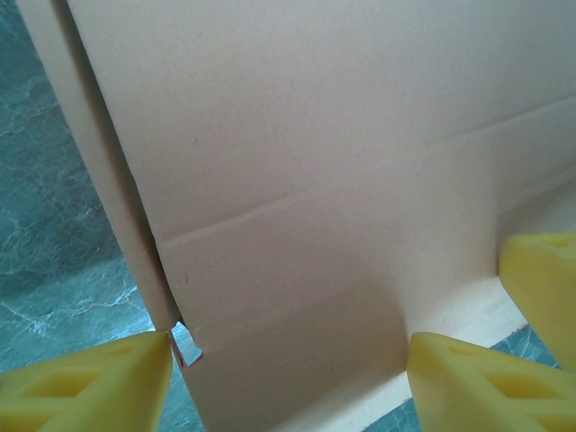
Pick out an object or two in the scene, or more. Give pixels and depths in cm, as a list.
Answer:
- creased panel (296, 162): 7.5 cm

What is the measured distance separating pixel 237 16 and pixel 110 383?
71 mm

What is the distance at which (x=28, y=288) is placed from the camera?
11.1cm

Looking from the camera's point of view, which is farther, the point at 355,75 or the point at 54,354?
the point at 54,354

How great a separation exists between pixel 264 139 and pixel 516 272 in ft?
0.258

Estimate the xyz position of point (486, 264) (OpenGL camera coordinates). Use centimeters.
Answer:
(5.9, -1.4, -10.3)

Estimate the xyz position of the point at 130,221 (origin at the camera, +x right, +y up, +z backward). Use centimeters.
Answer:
(-3.1, -0.1, -7.2)

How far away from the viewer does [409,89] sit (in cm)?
8.1

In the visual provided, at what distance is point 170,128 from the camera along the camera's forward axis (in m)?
0.064

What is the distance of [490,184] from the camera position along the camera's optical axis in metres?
0.097

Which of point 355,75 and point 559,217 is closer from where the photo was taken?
point 355,75

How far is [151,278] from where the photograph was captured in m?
0.076

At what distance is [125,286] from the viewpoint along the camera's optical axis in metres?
0.124

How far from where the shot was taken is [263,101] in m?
0.069

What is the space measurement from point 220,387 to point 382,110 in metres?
0.073

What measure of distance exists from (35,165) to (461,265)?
12.8cm

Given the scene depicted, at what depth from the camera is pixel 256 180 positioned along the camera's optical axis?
0.072 metres
